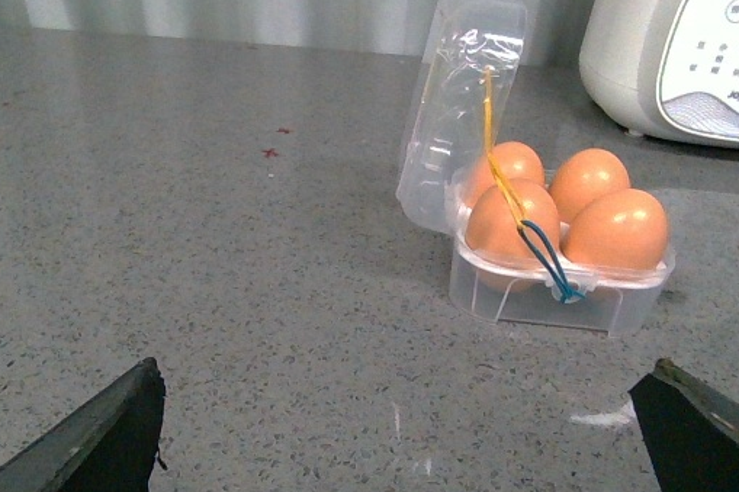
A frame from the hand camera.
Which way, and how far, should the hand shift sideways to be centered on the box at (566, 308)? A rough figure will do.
9 cm to the right, more or less.
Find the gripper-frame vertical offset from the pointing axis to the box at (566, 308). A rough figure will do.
Move 8 cm down.
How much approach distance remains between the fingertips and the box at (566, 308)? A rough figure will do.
Approximately 14 cm.
